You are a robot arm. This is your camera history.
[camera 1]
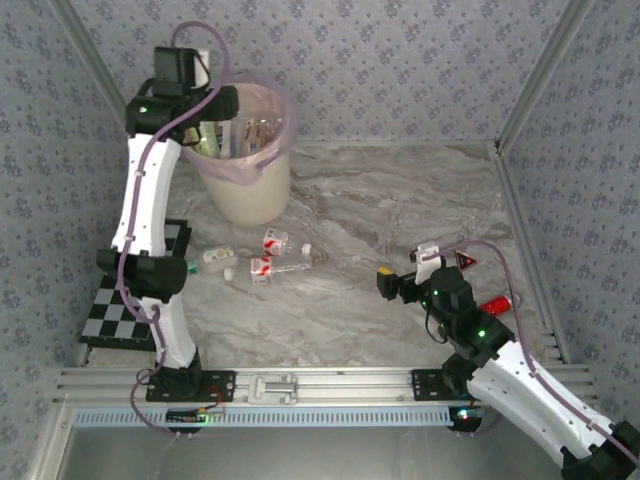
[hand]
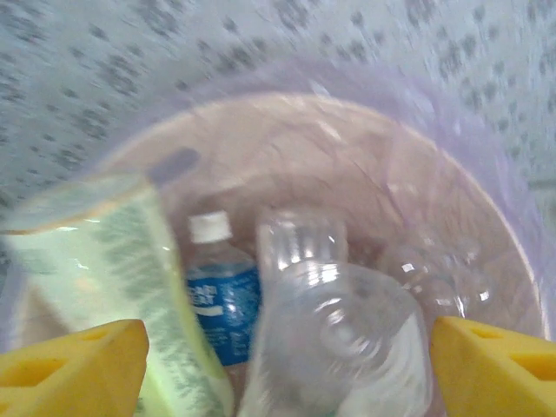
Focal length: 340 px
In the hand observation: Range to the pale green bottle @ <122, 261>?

15.1 centimetres

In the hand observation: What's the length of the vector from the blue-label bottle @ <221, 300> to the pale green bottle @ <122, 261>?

10.5 centimetres

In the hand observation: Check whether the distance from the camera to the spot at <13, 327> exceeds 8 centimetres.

Yes

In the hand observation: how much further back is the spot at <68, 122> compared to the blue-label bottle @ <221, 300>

14.1 centimetres

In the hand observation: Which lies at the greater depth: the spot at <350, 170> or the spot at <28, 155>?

The spot at <28, 155>

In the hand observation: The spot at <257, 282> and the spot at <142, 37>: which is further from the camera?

The spot at <142, 37>

